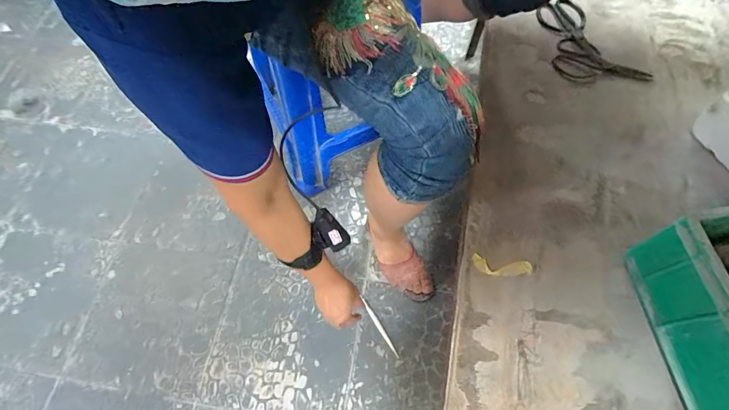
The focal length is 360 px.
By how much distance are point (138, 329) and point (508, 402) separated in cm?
73.7

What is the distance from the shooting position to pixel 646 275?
0.551m

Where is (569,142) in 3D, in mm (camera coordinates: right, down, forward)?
(374, -114, 663)

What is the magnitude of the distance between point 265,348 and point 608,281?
0.644 meters

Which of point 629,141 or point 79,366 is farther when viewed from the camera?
point 79,366

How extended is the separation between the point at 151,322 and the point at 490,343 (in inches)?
27.35

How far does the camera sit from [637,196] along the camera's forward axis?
0.614m

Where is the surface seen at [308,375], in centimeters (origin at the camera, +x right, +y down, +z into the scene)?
(-11.4, 34.6, 73.7)

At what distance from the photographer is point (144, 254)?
834 mm

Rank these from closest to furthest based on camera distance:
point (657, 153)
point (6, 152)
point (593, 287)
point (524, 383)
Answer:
point (524, 383), point (593, 287), point (657, 153), point (6, 152)

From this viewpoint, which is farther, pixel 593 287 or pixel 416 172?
pixel 593 287

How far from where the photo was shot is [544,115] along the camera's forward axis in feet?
2.261

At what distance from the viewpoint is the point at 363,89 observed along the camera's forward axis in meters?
0.406

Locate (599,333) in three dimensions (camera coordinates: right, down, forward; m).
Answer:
(0.344, 0.188, 0.530)

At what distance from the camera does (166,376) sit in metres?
0.744

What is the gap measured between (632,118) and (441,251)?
45.3cm

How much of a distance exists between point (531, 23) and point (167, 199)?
0.930 m

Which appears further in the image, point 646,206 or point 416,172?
point 646,206

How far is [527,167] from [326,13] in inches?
17.11

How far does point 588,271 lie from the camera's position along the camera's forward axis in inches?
22.44

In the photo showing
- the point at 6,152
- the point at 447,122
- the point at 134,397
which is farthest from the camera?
the point at 6,152

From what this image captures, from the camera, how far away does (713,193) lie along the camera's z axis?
0.616 m

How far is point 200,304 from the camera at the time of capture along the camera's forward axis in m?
0.803
